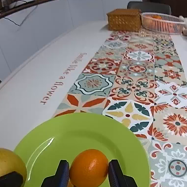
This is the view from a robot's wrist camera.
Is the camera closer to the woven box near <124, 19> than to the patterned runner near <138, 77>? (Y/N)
N.

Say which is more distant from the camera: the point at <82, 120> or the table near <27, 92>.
The table near <27, 92>.

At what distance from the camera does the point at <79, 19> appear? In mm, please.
1798 millimeters.

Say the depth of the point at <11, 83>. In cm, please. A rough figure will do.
46 centimeters.

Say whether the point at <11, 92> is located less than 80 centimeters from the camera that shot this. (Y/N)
Y.

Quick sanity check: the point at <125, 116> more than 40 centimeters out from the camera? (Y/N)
N.

